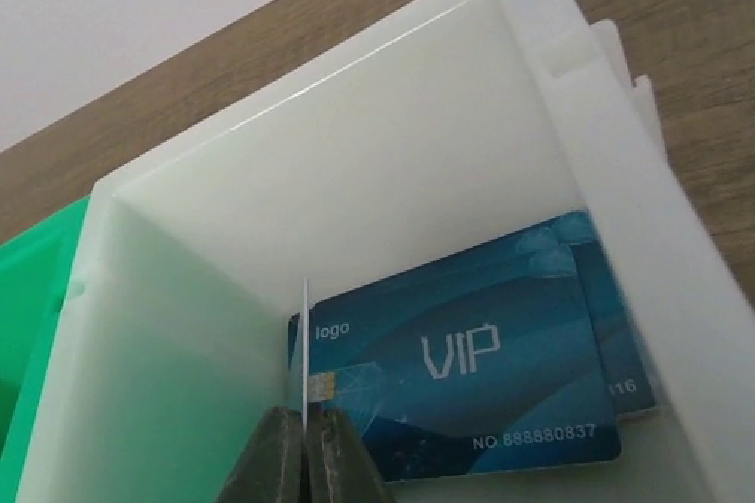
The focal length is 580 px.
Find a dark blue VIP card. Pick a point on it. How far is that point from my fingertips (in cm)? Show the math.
Where the fingertips would meet: pixel (305, 444), depth ≈ 9.5 cm
Dark blue VIP card: pixel (466, 372), depth ≈ 14.3 cm
Forward = object depth − fingertip depth = 14.3 − 9.5 = 4.8 cm
Right of the fingertips ≈ 4.0 cm
Down from the fingertips ≈ -0.1 cm
Total distance = √(forward² + right² + down²) = √(4.8² + 4.0² + (-0.1)²) = 6.2 cm
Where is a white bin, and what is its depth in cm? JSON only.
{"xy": [472, 118], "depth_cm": 12.7}
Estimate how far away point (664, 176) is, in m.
0.071
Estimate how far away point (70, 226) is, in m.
0.164
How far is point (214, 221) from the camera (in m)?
0.156
